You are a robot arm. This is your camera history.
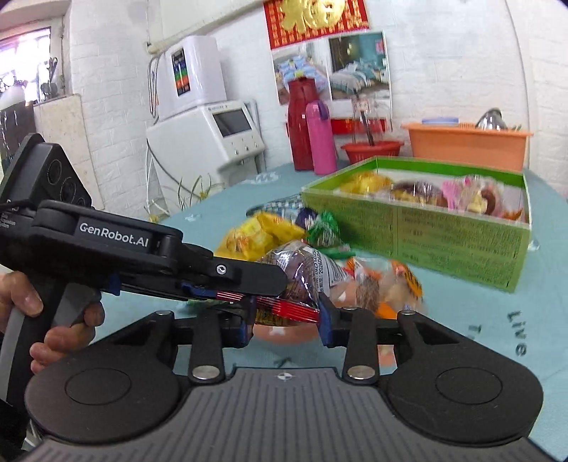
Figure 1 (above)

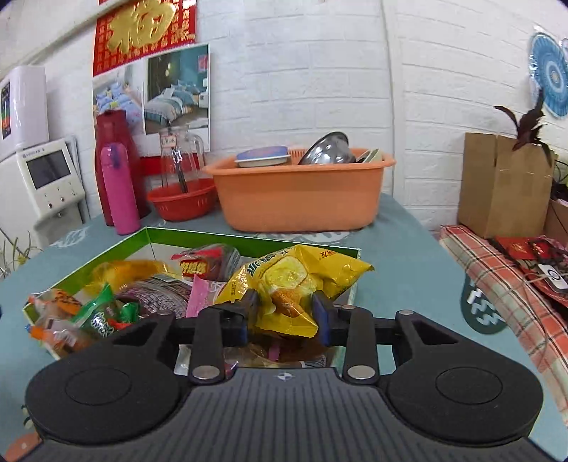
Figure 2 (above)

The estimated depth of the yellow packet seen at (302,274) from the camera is 129 mm.
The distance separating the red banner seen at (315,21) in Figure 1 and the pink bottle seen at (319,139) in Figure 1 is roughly 437 mm.
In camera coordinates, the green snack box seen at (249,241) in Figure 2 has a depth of 264 mm.
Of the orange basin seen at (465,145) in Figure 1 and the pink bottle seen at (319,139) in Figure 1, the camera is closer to the orange basin.
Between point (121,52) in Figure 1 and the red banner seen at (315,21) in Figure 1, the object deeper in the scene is point (121,52) in Figure 1.
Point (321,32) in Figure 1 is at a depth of 658 mm.
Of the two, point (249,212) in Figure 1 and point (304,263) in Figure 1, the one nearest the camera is point (304,263) in Figure 1.
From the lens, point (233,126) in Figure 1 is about 847 mm away.
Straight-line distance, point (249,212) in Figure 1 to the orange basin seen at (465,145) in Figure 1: 455 mm.
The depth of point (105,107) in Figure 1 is 830 mm.
